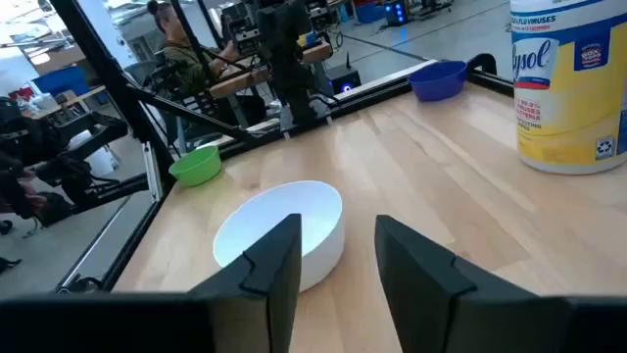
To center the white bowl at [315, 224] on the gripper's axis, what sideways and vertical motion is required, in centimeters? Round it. 1 cm to the left; 15 cm down.
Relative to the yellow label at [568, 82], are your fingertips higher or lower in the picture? Lower.
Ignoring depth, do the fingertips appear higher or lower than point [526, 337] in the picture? Higher.
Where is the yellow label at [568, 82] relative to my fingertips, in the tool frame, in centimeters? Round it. 24 cm to the right; 3 cm up; 22 cm forward.
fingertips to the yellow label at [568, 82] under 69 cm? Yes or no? Yes.
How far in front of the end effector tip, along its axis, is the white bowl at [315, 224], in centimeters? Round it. Roughly 26 cm.
